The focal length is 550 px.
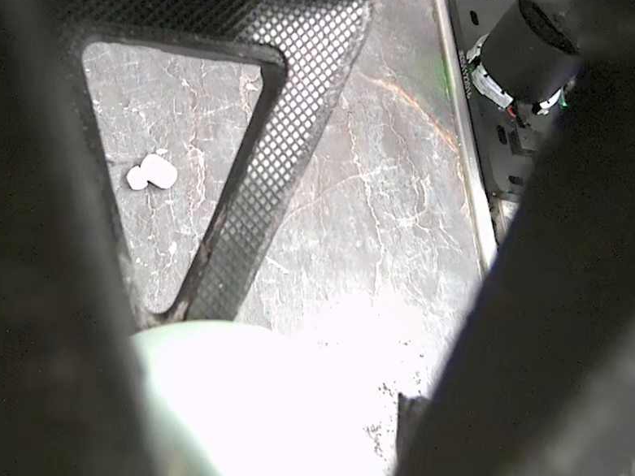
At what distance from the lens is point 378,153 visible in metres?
0.37

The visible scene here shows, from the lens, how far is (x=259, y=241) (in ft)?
0.34

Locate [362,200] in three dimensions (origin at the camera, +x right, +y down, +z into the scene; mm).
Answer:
(27, -25, 354)

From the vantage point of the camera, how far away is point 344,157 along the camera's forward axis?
36.3 centimetres

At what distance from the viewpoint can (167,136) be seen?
32.8 cm

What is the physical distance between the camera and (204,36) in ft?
0.30

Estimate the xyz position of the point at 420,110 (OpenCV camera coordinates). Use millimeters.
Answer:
(74, -89, 402)

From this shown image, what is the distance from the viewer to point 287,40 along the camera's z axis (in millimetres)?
98

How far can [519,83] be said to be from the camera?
40.1cm

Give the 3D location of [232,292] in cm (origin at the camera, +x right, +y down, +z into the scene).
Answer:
(-1.6, 0.9, 10.4)

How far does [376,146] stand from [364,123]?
0.02m

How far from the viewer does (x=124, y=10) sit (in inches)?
3.38

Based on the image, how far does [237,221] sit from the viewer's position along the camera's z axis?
0.333ft
